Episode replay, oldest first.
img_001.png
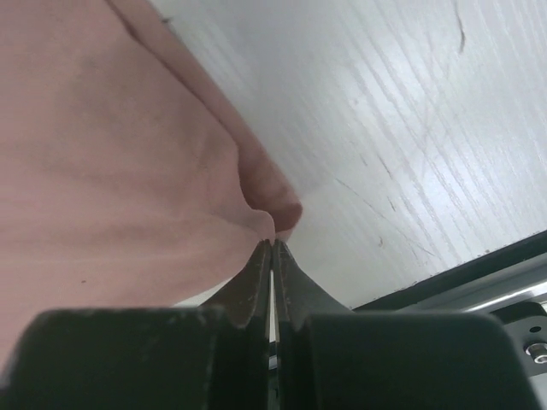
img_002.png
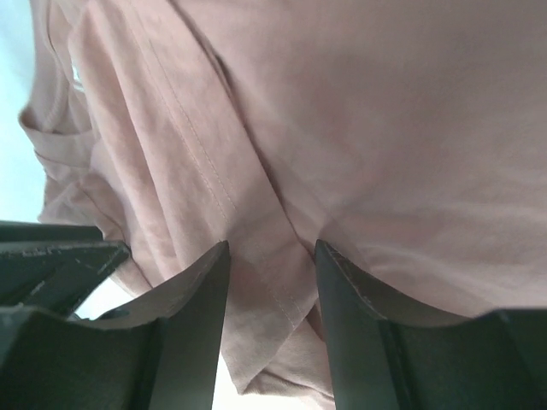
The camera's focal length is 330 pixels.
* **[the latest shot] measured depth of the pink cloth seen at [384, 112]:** 4.7 in
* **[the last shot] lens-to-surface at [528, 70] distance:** 3.8 in
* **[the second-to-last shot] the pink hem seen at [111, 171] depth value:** 6.0 in
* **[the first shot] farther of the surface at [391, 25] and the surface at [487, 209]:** the surface at [487, 209]
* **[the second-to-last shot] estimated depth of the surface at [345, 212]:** 6.6 in
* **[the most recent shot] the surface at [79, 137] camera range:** 8.3 in
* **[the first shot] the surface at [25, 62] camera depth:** 5.2 in
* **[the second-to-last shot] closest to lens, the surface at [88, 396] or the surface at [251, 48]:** the surface at [88, 396]
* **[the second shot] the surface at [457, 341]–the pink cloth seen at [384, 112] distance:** 3.7 in
